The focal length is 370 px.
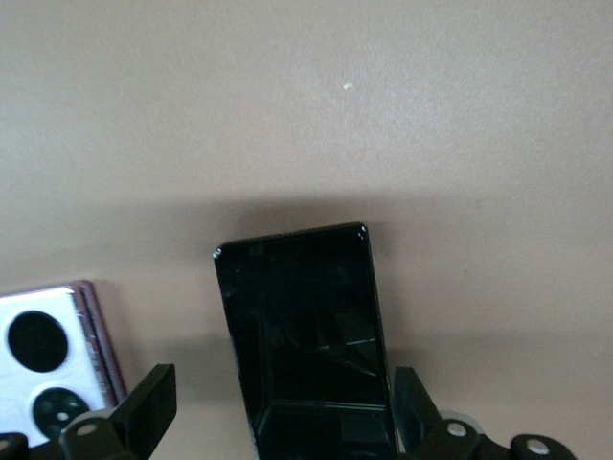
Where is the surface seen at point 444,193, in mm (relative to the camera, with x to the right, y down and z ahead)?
(60, -18, 165)

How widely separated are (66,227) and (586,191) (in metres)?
0.24

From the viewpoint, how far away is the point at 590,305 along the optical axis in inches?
6.64

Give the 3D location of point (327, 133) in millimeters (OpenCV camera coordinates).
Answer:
(8, -45, 165)

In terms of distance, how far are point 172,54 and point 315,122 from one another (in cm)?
7.0

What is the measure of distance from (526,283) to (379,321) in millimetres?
70

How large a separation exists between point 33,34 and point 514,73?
21.3cm

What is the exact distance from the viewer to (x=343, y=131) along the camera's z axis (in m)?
0.16

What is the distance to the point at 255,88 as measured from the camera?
163mm

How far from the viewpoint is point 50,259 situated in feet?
0.61

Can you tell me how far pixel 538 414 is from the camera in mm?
180

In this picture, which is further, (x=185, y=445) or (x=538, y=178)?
(x=185, y=445)

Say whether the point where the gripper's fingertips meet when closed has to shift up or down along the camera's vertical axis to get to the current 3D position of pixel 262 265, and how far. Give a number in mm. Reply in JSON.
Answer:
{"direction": "up", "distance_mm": 48}

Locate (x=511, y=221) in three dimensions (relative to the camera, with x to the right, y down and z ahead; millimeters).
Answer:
(90, -6, 165)

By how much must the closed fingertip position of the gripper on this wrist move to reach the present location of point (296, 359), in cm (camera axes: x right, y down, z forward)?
(0.4, -0.5, 0.5)

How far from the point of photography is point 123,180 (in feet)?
0.58

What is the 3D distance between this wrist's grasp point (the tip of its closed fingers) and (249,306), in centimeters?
3.4

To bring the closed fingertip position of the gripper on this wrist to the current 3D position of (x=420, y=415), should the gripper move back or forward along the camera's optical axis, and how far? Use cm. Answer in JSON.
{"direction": "back", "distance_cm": 5.0}

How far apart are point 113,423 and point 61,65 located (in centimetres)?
15.6

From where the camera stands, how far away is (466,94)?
15.7 centimetres

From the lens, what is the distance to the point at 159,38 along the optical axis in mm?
163

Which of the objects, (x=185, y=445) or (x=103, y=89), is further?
(x=185, y=445)

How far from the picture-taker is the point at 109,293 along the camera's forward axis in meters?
0.19

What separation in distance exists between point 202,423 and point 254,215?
117mm

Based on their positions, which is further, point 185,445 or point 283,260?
point 185,445
